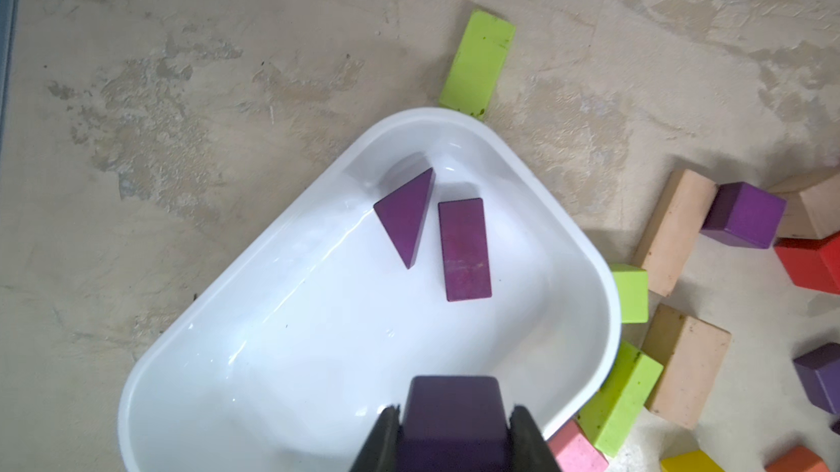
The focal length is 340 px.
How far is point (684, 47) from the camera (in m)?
0.22
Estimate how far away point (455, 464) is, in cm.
7.6
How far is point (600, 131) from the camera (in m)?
0.22
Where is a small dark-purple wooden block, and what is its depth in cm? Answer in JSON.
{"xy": [460, 213], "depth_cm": 20.8}
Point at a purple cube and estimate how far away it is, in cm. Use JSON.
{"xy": [747, 211], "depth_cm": 19.6}
